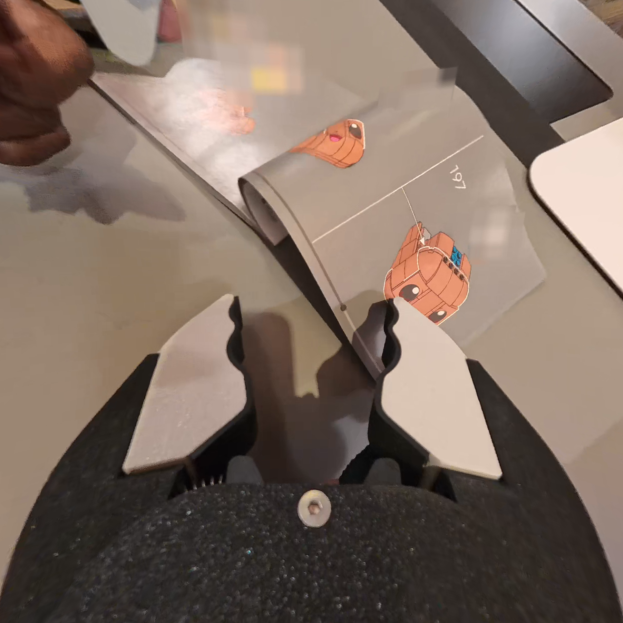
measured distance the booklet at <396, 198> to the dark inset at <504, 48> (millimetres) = 244
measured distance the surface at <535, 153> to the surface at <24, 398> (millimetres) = 358
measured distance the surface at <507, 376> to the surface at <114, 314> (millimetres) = 222
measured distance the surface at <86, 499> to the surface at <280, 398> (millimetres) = 96
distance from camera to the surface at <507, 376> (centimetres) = 16
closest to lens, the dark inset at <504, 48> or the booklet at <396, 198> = booklet
